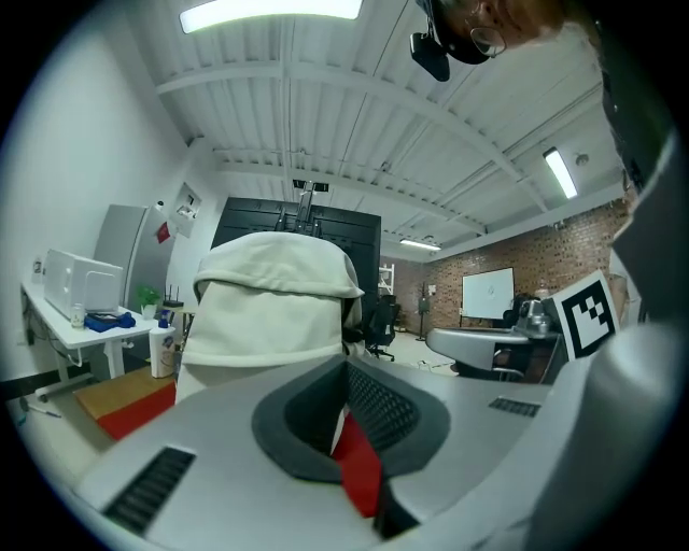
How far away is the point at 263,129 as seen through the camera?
1.624 meters

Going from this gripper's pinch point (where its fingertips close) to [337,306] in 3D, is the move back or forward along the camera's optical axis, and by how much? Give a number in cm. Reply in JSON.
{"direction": "forward", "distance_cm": 16.3}

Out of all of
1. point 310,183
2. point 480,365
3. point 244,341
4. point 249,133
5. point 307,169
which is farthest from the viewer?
point 307,169

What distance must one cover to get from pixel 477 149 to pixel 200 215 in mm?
4222

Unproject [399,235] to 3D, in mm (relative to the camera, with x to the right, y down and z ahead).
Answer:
(1613, -1128, 4627)

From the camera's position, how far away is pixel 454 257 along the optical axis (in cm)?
459.3

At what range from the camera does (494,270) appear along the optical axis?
2914 millimetres

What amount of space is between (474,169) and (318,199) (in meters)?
3.019

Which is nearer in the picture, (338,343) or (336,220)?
(338,343)

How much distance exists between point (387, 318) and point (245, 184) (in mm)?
3806

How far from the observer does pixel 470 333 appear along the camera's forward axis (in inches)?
5.07

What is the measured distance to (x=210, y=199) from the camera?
2155 mm

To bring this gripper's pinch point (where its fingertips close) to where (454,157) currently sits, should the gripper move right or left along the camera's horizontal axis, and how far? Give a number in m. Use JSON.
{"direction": "right", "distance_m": 1.609}

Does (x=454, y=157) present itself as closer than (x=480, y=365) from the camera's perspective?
No

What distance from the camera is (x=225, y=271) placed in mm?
243

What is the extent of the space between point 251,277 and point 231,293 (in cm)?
4.4

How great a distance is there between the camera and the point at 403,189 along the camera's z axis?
2841 mm

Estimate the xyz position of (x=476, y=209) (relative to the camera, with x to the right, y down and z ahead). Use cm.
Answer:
(298.6, -145.9, 299.0)

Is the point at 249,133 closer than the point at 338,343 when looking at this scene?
No

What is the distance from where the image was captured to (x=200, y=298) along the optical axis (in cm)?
24.1

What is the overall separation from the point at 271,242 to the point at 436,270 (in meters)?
5.861

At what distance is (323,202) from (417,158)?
6.995 feet

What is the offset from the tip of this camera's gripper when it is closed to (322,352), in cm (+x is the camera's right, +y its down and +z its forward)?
(-4.2, 6.4, 11.5)

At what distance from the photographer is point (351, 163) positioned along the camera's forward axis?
90.37 inches

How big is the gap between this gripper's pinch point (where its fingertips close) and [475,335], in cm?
11.3

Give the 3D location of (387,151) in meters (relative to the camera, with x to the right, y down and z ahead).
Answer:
(0.600, -1.767, 1.996)

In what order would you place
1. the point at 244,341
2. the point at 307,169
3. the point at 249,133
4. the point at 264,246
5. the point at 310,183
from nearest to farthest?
the point at 244,341 < the point at 264,246 < the point at 310,183 < the point at 249,133 < the point at 307,169
